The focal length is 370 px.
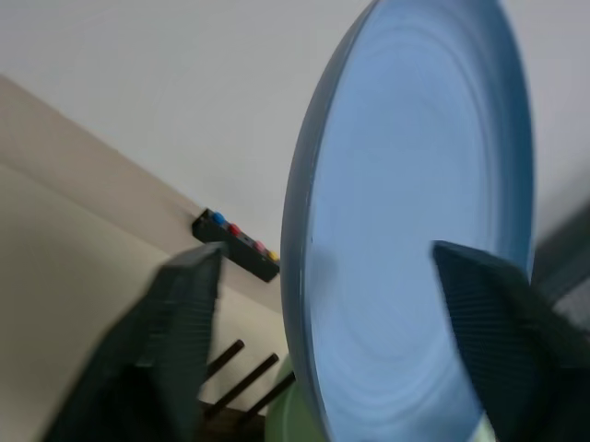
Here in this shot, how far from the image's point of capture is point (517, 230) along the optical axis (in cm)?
22.3

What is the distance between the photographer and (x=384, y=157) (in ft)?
0.494

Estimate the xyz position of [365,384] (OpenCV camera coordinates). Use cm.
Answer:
(3.0, 6.8, 15.3)

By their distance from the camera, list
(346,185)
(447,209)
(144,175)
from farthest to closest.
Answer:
(144,175)
(447,209)
(346,185)

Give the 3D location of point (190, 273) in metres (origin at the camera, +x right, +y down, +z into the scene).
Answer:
(-0.022, 0.011, 0.078)

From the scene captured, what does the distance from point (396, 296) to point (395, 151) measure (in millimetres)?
65

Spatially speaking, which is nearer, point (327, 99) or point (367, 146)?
point (327, 99)

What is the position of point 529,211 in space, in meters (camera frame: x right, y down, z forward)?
(0.145, -0.008, 0.223)

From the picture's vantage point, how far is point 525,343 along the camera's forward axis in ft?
0.213

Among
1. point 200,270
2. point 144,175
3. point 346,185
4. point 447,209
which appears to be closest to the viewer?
point 200,270

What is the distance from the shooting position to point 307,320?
94 mm

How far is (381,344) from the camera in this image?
16.3 cm

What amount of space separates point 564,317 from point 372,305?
92 mm

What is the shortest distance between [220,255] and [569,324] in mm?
76

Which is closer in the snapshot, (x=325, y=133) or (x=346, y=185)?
(x=325, y=133)

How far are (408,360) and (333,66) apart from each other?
0.470 feet

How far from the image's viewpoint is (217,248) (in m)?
0.095

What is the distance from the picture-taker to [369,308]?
0.504ft

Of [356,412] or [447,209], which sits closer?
[356,412]

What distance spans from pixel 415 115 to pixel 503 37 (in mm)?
74

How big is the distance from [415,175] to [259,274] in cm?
51.8

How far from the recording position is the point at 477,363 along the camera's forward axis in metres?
0.081

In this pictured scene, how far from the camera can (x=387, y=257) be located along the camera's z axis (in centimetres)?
15.8
